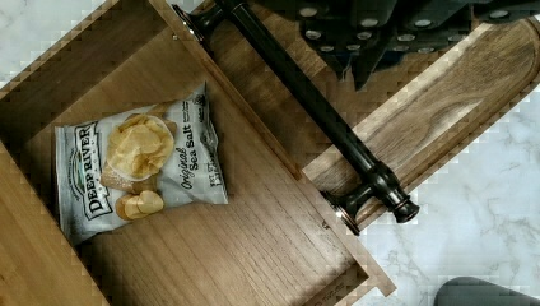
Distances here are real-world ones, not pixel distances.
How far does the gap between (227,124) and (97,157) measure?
137 millimetres

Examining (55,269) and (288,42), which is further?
(288,42)

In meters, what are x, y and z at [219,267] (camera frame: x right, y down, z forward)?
(-0.059, 0.124, 0.415)

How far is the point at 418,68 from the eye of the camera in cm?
42.9

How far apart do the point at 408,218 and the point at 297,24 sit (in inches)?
9.64

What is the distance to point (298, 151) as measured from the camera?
0.438 meters

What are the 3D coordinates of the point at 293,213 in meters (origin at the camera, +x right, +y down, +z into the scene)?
(0.019, 0.068, 0.416)

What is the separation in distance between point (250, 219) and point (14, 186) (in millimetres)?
217

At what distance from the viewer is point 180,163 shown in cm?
38.5

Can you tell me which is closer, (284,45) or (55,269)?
(55,269)

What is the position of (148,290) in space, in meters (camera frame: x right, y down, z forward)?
(-0.136, 0.150, 0.420)

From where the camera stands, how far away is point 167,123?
38.9 centimetres

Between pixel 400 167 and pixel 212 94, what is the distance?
22.0cm

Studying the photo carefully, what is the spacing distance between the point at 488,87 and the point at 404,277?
22.2 cm

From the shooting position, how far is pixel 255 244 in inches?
16.32

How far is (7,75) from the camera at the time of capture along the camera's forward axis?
1.577 feet

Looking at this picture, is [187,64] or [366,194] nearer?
[366,194]

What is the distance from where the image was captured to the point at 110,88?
0.454 m

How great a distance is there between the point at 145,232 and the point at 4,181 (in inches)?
5.59

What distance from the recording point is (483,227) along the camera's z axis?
42.2 cm

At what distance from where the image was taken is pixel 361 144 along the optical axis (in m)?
0.364
